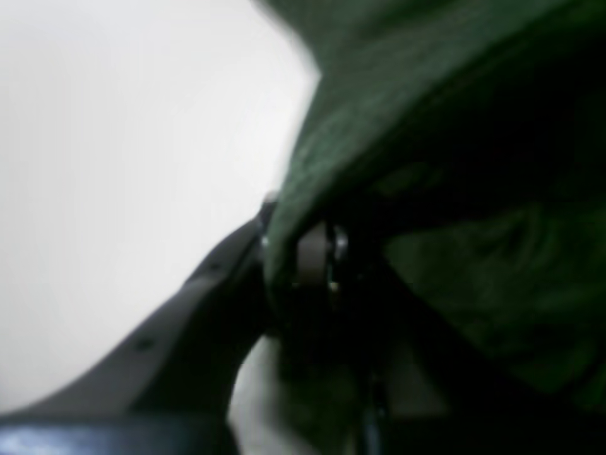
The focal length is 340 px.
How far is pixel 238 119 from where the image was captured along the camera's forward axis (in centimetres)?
15.6

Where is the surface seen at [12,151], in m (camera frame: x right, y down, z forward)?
(-0.148, -0.039, 0.171)

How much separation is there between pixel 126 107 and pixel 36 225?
76 mm

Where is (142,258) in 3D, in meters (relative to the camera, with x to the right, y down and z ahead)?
(-0.078, 0.015, 0.165)

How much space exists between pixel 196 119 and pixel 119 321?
4.16 inches

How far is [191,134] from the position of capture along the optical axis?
0.523 ft

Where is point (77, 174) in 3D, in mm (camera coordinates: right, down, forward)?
(-111, -26, 167)

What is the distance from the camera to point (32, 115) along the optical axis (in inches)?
6.65

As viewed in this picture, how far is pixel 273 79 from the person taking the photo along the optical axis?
153 millimetres

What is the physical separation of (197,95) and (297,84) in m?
0.047

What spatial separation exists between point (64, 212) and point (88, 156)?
3.1 cm

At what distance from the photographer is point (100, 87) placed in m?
0.164

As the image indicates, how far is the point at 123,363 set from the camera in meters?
0.057

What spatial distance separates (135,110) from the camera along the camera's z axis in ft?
0.532

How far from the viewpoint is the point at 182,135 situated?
16.0cm

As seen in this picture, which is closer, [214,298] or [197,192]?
[214,298]

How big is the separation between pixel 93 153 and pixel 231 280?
0.428 feet

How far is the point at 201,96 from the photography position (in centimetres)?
15.8

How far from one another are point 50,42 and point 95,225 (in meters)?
0.095

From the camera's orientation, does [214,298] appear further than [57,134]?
No
